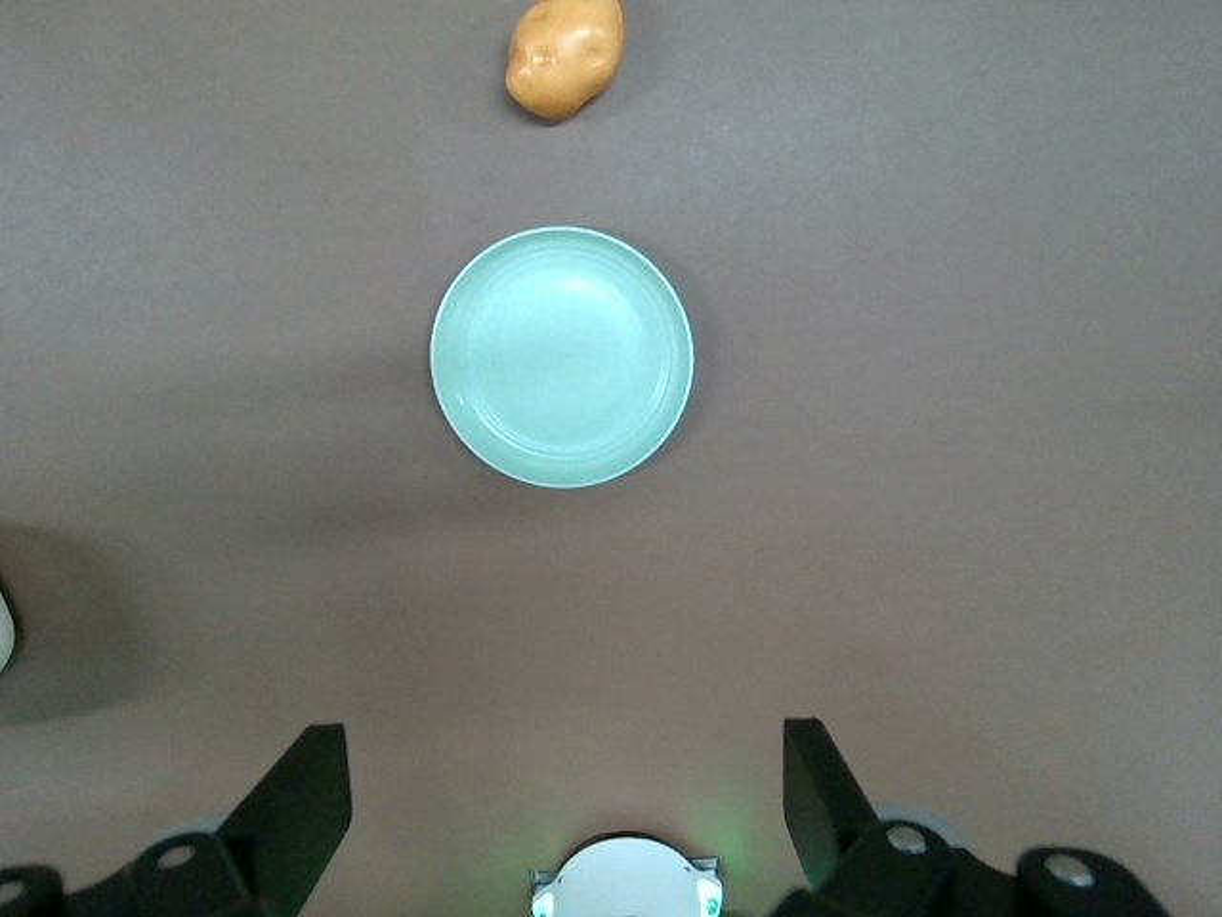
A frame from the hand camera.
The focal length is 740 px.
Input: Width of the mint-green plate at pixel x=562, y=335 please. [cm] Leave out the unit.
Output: 19.6
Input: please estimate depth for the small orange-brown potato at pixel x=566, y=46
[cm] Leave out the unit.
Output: 46.8
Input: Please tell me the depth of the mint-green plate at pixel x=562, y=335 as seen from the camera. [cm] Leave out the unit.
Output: 56.4
